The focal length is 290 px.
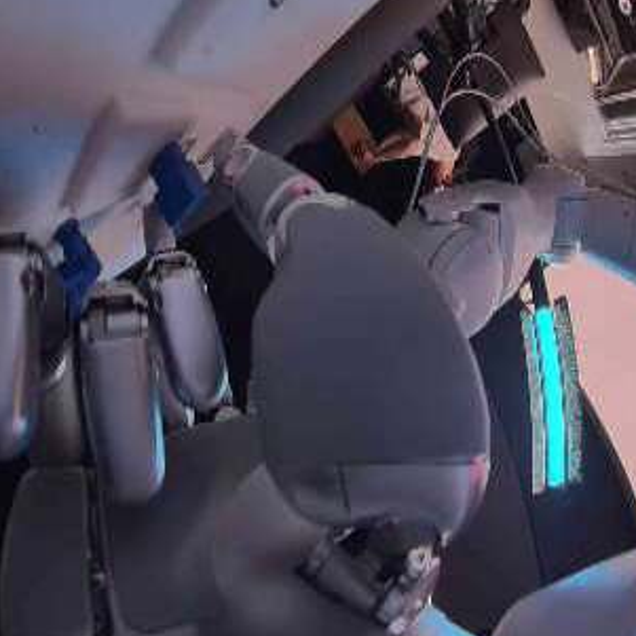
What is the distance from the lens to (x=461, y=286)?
21.2 centimetres

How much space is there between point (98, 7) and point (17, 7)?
1.9 cm

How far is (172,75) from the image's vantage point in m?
0.068

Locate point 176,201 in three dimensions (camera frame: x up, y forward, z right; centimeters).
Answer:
(3.9, 10.5, -5.9)

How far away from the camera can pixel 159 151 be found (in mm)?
100

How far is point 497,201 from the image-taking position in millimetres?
243

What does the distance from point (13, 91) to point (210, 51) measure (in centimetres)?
6.4

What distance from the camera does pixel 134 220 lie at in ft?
0.503

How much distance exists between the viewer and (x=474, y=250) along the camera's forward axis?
21.4 cm

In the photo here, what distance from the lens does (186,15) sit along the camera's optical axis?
0.175 ft

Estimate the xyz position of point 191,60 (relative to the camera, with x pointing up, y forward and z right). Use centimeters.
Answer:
(6.7, 6.9, -3.8)

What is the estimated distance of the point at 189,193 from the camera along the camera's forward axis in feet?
0.342

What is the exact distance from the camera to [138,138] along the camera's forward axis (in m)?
0.081

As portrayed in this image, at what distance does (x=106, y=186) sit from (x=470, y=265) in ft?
0.796

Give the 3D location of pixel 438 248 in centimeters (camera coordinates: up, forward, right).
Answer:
(4.1, 22.2, 9.8)
